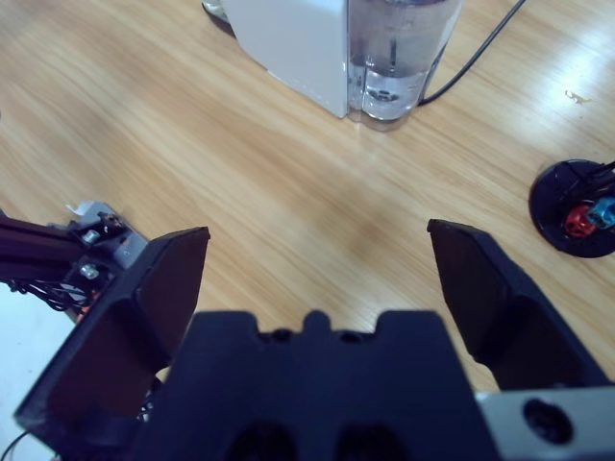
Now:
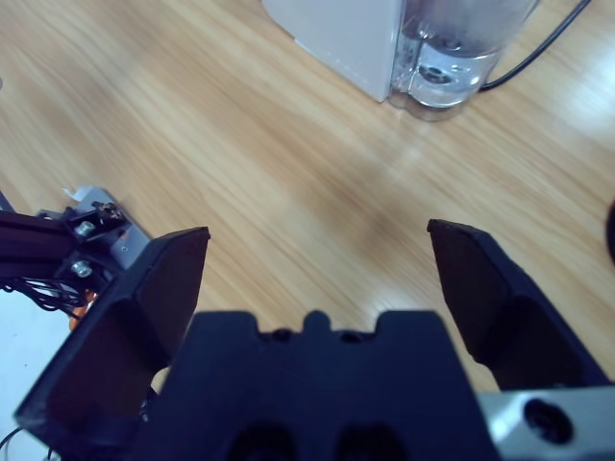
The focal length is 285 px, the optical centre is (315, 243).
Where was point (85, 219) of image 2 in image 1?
[91, 228]
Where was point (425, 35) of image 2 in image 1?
[369, 63]
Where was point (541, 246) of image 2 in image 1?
[478, 223]
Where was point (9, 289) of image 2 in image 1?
[23, 291]
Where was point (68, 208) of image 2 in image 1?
[72, 222]
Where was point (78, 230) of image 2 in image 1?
[85, 238]
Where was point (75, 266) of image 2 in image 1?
[83, 269]
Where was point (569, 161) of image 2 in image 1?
[494, 155]
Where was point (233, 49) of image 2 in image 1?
[215, 80]
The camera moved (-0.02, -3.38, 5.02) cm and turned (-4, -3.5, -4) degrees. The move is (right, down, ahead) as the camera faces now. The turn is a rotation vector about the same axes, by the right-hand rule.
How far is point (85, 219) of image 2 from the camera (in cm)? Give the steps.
Same point in image 1: (91, 228)
Lens distortion: small
Corrected for the turn = (91, 228) rotated by (4, 3.5, 4) degrees = (118, 195)
Parallax in x = 118 - 85 = 33 px
Pixels from centre = 118 - 315 = -197 px
Depth = (focal length * move right - pixels from centre * move ahead) / parallax = (285 * (-0.02) - (-197) * 5.02) / 33 = (-5.7 - (-988.94)) / 33 = 983.24 / 33 = 29.8 cm
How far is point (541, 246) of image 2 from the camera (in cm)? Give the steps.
Same point in image 1: (478, 223)
Lens distortion: small
Corrected for the turn = (478, 223) rotated by (4, 3.5, 4) degrees = (505, 214)
Parallax in x = 505 - 541 = -36 px
Pixels from centre = 505 - 315 = 190 px
Depth = (focal length * move right - pixels from centre * move ahead) / parallax = (285 * (-0.02) - 190 * 5.02) / (-36) = (-5.7 - 953.8) / (-36) = -959.5 / (-36) = 26.7 cm
